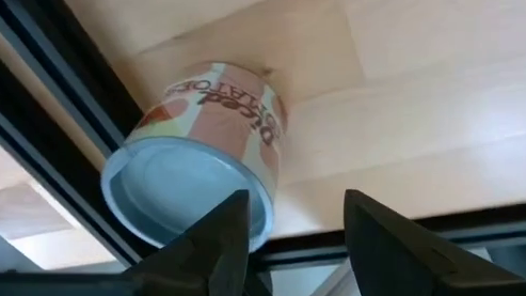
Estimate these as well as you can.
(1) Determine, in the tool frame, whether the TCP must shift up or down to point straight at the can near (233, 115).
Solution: up
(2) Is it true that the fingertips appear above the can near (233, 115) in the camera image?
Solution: no
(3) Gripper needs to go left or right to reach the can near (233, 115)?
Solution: left
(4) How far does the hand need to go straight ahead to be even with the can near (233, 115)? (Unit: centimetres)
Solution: 2.7
